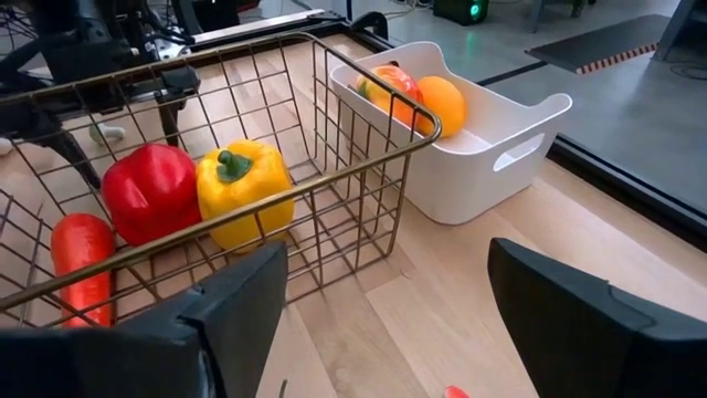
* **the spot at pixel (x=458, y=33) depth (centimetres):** 335.1
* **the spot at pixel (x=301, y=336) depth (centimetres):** 24.5
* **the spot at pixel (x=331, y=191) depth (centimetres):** 35.5
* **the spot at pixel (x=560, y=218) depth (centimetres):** 30.8
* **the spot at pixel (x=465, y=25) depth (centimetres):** 350.1
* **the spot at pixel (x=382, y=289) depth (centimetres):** 26.8
